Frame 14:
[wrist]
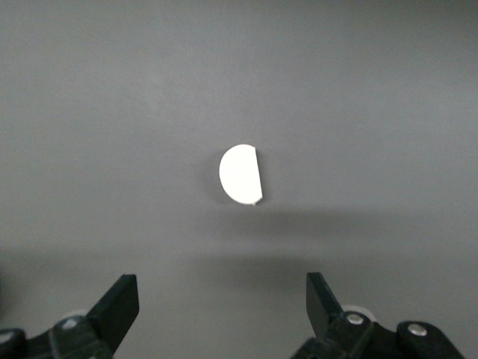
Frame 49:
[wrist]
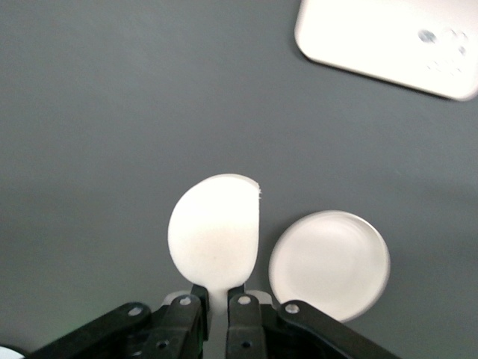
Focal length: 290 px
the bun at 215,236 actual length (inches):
2.8
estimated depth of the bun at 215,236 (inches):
5.8
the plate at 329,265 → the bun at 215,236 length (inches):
15.9
